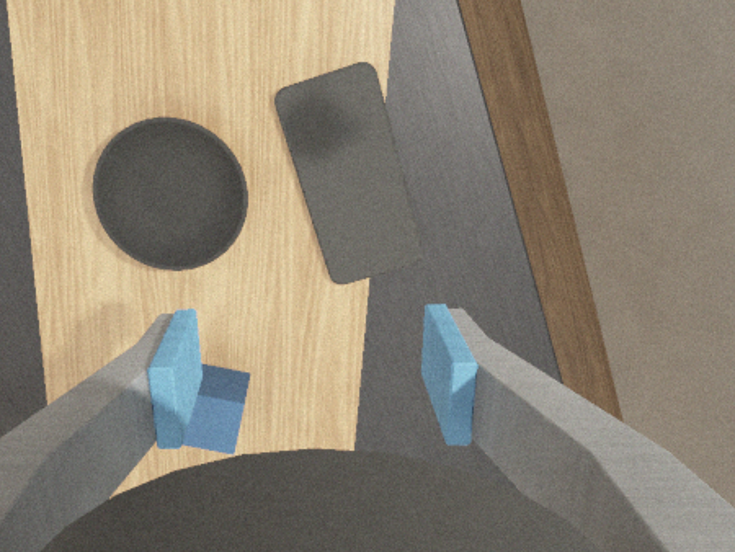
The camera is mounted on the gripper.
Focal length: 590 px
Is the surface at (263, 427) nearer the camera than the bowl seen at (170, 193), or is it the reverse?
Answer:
the bowl seen at (170, 193)
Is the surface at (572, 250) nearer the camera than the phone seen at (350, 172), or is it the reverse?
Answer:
the phone seen at (350, 172)
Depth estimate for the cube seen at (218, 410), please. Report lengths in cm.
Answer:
40.8 cm
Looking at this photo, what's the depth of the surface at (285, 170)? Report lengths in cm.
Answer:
39.9 cm
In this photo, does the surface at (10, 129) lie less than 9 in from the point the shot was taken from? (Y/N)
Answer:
N
